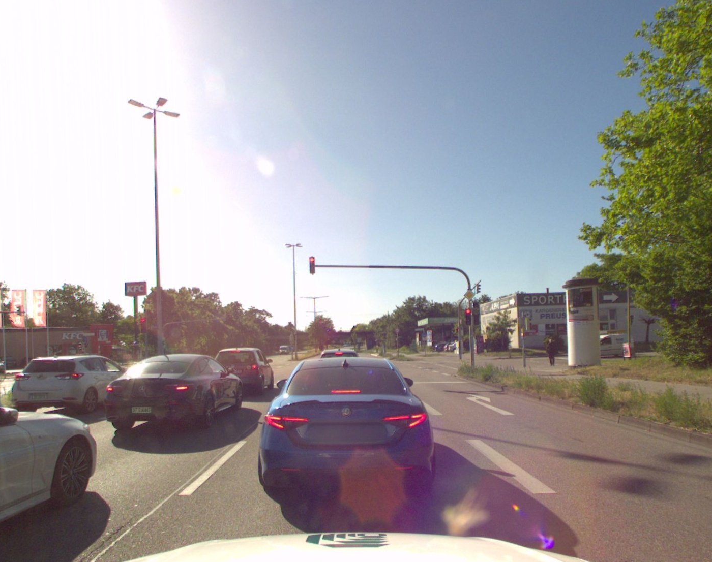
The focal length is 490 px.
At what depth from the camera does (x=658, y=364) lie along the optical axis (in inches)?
685

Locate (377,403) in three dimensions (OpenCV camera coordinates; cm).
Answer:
(20, 115, 459)

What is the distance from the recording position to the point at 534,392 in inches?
569

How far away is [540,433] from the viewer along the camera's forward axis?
8.40m

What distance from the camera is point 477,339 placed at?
5548 centimetres

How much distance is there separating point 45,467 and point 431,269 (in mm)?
22124

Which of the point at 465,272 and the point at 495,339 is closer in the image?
the point at 465,272

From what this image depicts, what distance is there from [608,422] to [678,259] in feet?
34.5

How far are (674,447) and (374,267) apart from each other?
18.6 meters

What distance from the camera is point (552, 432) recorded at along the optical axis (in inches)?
336

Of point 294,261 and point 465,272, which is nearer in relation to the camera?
point 465,272

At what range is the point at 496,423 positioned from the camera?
9.65 m

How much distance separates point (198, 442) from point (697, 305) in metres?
14.7

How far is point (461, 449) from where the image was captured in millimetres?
7084

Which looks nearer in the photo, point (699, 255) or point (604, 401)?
point (604, 401)

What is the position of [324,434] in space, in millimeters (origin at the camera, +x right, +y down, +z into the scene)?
(-314, 1476, 4648)

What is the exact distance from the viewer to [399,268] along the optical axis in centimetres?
2523

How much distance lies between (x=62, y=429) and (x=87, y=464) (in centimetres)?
66

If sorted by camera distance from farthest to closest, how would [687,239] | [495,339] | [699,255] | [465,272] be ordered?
1. [495,339]
2. [465,272]
3. [687,239]
4. [699,255]

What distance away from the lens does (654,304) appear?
1659 cm

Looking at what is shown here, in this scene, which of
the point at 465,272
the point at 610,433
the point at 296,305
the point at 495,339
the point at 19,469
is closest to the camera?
the point at 19,469

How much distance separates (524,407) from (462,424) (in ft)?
11.6

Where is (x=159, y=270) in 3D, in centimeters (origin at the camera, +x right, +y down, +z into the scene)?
(-1047, -52, 2616)
